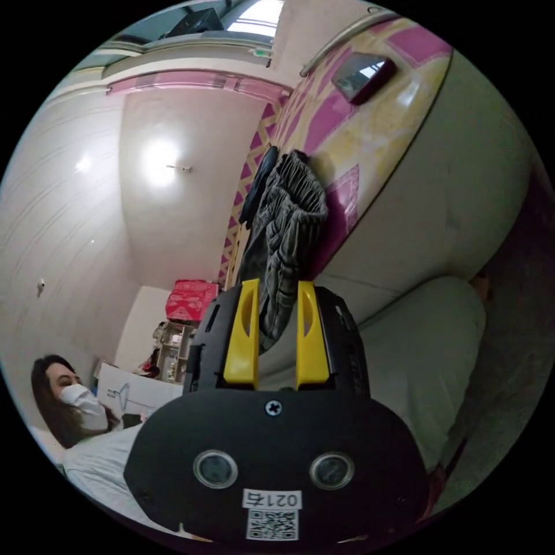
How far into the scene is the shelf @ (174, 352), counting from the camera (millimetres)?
2825 mm
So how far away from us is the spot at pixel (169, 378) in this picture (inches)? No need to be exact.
95 in
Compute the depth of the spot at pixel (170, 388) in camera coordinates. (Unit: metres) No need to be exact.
2.05 m
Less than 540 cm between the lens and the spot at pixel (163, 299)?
yes
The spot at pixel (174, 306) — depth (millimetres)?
3071 mm
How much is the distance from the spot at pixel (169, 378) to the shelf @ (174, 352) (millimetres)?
576 mm
